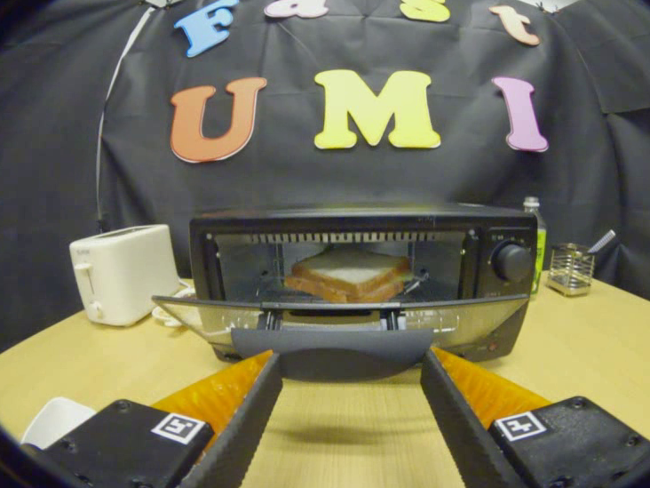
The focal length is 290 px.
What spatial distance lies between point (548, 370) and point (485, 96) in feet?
2.688

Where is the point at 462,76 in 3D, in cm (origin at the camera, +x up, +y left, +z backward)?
(58.2, -39.3, -65.9)

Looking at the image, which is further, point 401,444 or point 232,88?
point 232,88

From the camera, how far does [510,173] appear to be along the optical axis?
2.150 ft

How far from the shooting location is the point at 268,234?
0.228 metres

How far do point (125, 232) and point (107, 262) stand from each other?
0.148 m

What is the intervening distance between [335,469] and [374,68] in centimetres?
94.5

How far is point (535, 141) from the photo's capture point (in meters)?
0.631

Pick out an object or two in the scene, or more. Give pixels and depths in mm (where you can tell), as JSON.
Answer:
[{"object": "clear bottle", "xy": [537, 245]}, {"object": "oven", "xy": [362, 277]}, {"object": "pale wooden table", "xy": [629, 348]}, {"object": "small wire holder", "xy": [571, 269]}, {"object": "dark handle", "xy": [340, 362]}, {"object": "white toaster", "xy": [121, 274], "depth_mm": 352}]

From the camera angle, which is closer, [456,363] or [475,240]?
[456,363]

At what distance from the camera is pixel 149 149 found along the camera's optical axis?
700mm

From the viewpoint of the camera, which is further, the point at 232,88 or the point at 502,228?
the point at 232,88

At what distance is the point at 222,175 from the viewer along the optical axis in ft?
2.330

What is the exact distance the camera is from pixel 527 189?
655 millimetres

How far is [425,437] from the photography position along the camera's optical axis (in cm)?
16.6

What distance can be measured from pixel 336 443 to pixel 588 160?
1.066 m

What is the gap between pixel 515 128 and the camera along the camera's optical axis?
0.636 metres

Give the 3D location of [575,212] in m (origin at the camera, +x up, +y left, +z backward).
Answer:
(0.121, -0.754, -0.633)
